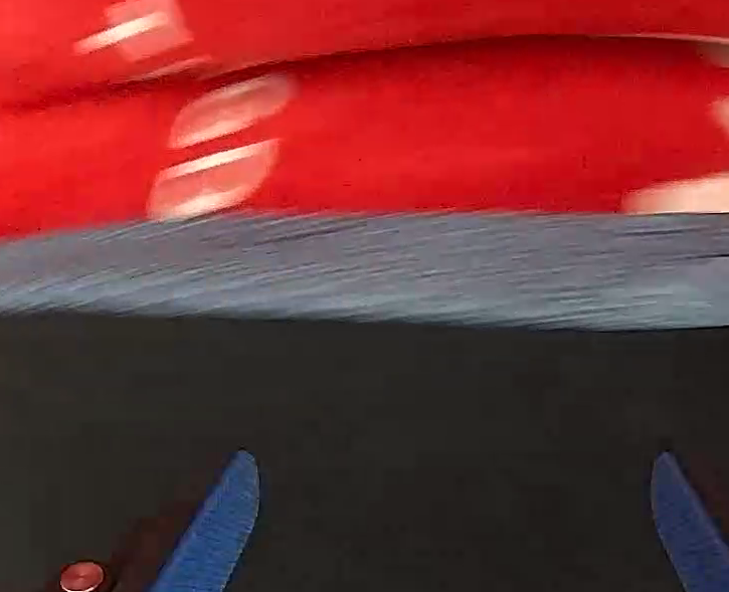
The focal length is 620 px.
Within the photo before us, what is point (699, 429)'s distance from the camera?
163 millimetres

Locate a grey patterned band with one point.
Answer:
[448, 270]

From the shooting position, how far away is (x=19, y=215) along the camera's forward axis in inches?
9.28

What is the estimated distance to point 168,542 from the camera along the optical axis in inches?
3.32

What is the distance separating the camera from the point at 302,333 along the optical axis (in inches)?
7.73

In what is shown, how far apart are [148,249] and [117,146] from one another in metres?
0.040

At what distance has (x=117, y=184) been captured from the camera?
0.215 m

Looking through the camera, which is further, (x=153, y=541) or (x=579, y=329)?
(x=579, y=329)

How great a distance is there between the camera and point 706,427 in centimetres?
16.3

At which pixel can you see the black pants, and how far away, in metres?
(448, 425), 0.178 metres

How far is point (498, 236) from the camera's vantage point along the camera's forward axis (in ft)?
0.609

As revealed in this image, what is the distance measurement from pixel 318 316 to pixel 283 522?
6.6cm

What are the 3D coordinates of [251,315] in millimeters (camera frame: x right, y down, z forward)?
(-37, 6, 201)

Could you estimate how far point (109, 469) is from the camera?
0.199m

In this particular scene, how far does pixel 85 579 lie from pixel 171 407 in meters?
0.127

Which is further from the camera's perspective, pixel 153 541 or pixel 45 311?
pixel 45 311

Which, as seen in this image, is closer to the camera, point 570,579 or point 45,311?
point 570,579

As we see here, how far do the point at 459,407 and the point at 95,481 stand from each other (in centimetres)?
13.0

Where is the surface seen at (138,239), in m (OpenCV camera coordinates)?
(-0.083, -0.020, 0.216)
